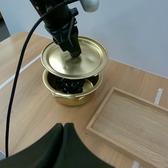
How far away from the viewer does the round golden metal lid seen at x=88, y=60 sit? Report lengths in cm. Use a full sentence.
In this image, the depth of the round golden metal lid seen at x=88, y=60 is roughly 38.9 cm.
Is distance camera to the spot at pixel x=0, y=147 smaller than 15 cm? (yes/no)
no
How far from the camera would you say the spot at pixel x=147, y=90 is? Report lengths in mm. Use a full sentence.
The range from the camera to the spot at pixel x=147, y=90 is 477 mm.
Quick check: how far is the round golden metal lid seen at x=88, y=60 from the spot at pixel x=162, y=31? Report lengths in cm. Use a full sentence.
The distance separating the round golden metal lid seen at x=88, y=60 and the spot at pixel x=162, y=31 is roughly 22.8 cm.
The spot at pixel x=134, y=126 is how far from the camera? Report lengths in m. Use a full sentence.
The range from the camera to the spot at pixel x=134, y=126 is 0.381 m.
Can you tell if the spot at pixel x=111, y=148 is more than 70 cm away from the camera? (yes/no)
no
